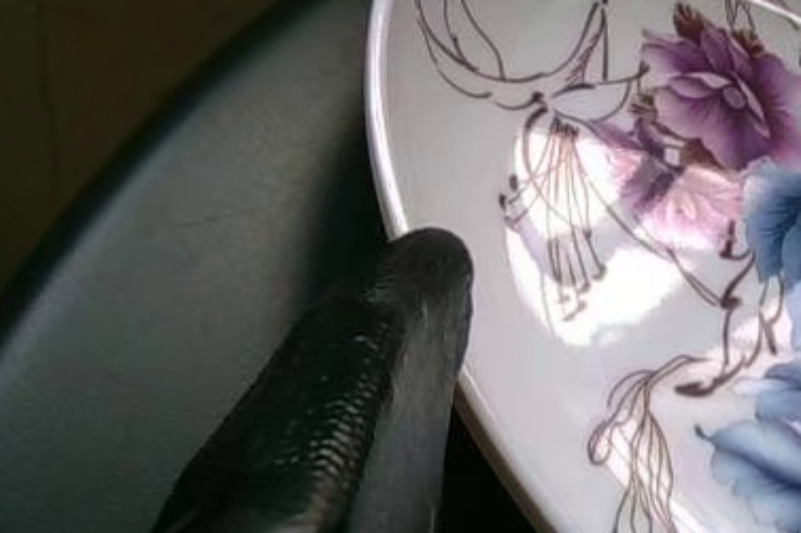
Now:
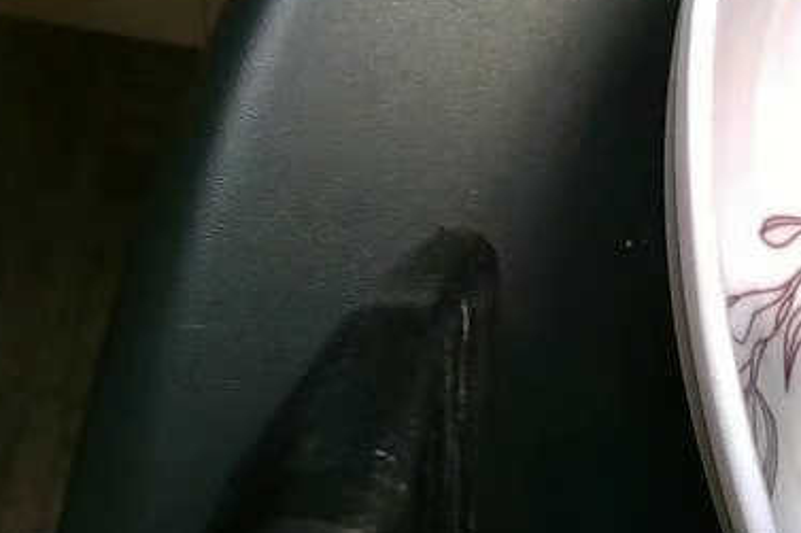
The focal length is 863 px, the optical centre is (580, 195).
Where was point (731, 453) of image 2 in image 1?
moved
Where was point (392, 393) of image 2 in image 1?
on the gripper
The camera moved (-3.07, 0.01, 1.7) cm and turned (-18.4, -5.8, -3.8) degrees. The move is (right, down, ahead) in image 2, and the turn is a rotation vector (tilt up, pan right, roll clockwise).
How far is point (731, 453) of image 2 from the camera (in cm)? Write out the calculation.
Same point in image 1: it moved, so can't triangulate
Depth ≈ 7.4 cm
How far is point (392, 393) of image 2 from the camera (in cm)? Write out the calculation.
Same point in image 1: it moves with the camera, so can't triangulate
Depth ≈ 6.8 cm
